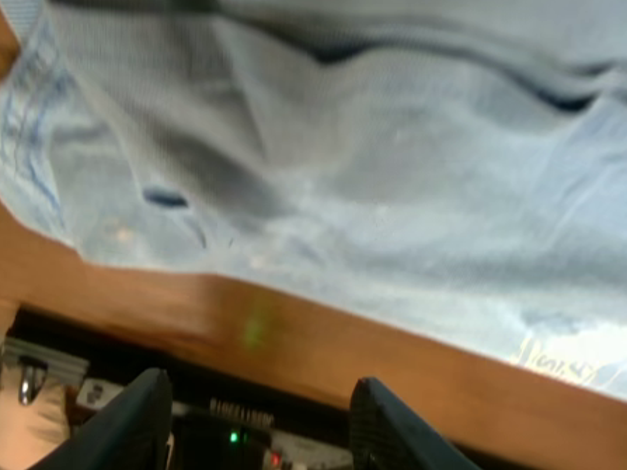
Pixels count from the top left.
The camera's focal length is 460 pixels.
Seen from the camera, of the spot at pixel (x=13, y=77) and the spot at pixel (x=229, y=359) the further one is the spot at pixel (x=229, y=359).
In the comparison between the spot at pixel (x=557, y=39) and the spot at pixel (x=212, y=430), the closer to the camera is the spot at pixel (x=557, y=39).
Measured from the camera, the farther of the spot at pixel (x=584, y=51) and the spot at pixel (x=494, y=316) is the spot at pixel (x=494, y=316).
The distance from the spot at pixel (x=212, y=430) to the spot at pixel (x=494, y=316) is 18 centimetres.
